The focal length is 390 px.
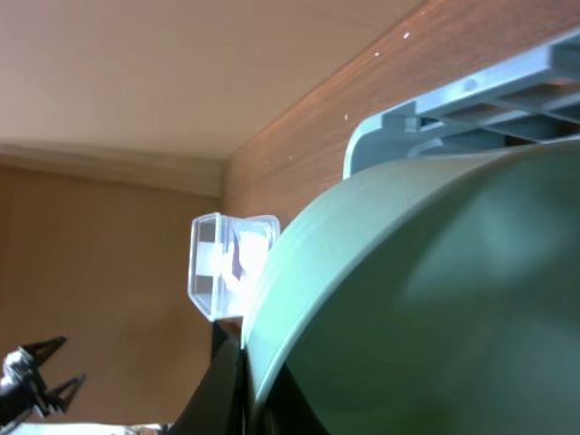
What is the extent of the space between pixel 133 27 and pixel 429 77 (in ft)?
1.025

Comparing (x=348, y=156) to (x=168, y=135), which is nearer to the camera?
(x=348, y=156)

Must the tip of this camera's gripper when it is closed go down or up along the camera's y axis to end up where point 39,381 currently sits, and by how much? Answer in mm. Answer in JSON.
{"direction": "down", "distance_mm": 255}

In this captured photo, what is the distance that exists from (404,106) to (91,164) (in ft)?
3.432

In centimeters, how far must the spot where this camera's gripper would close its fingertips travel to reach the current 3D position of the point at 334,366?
4.6

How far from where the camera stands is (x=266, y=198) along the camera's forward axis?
73.8 cm

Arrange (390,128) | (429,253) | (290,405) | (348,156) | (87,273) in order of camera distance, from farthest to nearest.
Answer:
1. (87,273)
2. (348,156)
3. (390,128)
4. (429,253)
5. (290,405)

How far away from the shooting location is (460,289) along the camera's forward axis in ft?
0.425

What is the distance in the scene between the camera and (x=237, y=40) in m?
0.442

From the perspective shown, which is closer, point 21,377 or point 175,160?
point 21,377

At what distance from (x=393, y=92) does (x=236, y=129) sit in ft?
1.576

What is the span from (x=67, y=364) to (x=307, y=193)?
85.6cm

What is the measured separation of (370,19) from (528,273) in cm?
34.0

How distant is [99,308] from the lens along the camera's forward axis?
1.028 metres

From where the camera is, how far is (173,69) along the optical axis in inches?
20.67

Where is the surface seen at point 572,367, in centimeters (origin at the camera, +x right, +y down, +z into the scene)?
(8.6, 4.6, 12.8)

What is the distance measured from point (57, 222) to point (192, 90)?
0.670 m

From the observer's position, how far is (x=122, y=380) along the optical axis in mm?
1035

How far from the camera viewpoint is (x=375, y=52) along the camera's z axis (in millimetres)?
428

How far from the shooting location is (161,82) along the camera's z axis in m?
0.578

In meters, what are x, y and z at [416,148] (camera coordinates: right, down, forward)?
(0.079, -0.044, 0.256)

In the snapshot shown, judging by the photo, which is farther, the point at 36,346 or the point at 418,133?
the point at 36,346

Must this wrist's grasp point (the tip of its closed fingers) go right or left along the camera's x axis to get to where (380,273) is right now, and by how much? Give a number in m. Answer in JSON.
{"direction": "right", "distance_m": 0.037}

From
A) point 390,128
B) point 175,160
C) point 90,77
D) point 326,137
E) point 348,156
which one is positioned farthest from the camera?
point 175,160

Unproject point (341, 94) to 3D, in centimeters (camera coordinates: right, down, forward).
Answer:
(6.2, -15.1, 49.1)

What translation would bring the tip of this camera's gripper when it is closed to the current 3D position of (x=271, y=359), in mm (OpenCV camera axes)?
(7, -10, -26)

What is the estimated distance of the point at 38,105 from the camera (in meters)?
0.712
